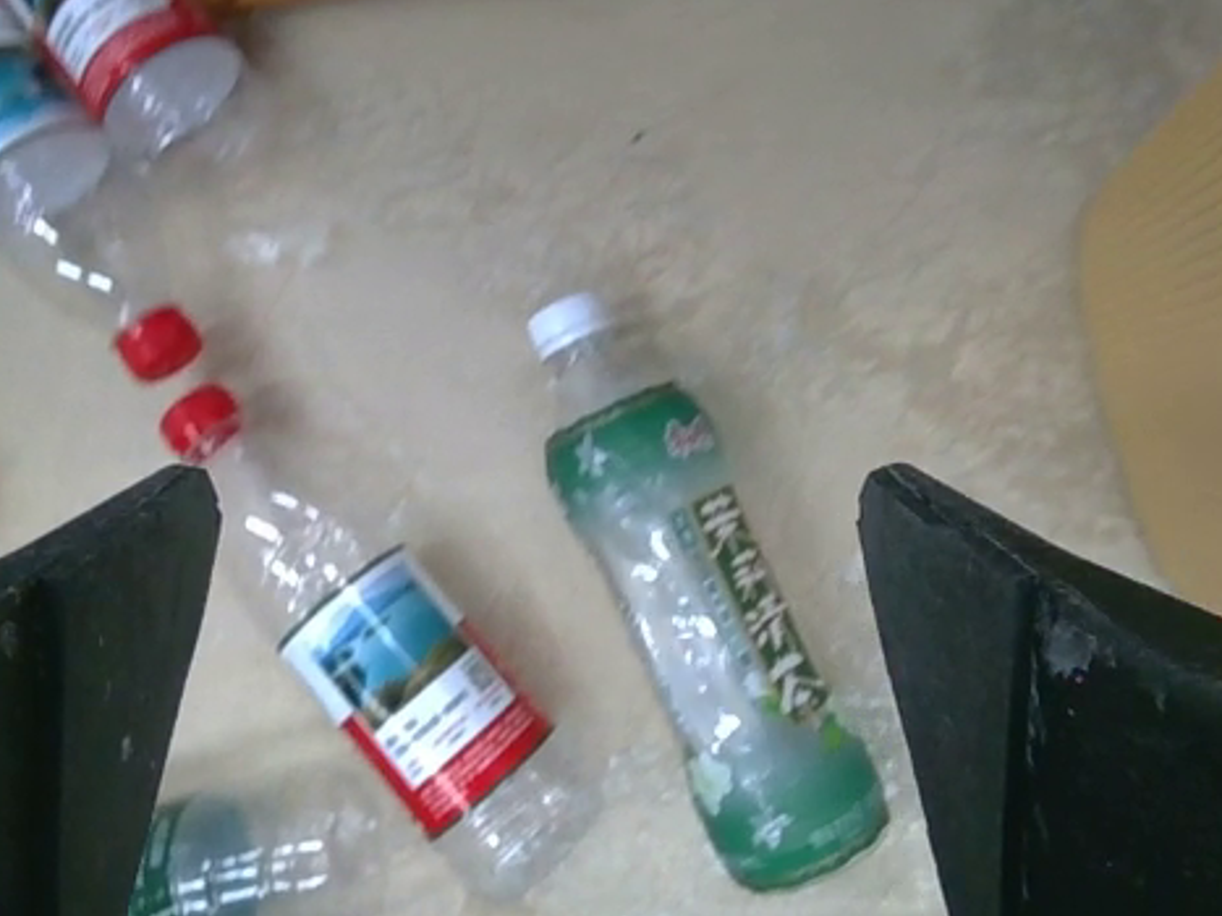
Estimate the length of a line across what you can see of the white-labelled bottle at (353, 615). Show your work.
True size ~ 22.5 cm
Edge pixels: (176, 400), (558, 863)
Size in the image = sqrt((558 - 176)**2 + (863 - 400)**2) = 600 px
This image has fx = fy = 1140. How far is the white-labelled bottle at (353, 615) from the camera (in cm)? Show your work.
Depth = focal length * true size / size in the image = 1140 * 22.5 / 600 = 42.8 cm
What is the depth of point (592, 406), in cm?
42.6
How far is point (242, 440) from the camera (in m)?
0.460
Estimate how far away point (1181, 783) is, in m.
0.075
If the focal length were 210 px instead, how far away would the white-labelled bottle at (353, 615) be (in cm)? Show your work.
Depth = focal length * true size / size in the image = 210 * 22.5 / 600 = 7.9 cm
